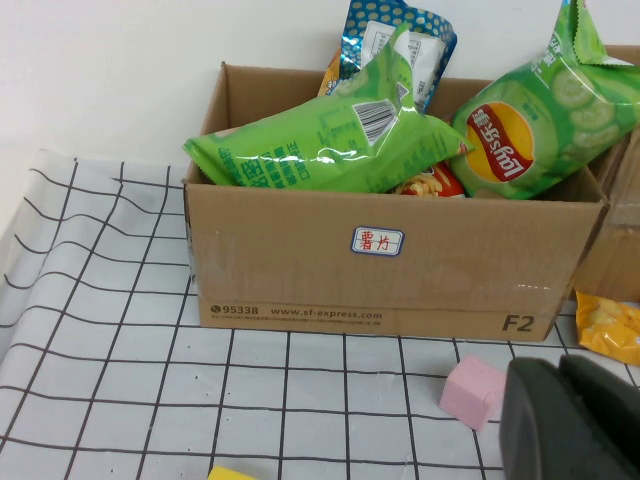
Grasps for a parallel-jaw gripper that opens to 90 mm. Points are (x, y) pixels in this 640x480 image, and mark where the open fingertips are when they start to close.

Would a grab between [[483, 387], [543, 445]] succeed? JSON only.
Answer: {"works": false, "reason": "finger_hits_object"}

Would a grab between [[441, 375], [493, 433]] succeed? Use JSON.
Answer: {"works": true}

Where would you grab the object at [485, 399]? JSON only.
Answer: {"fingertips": [[438, 377], [506, 423]]}

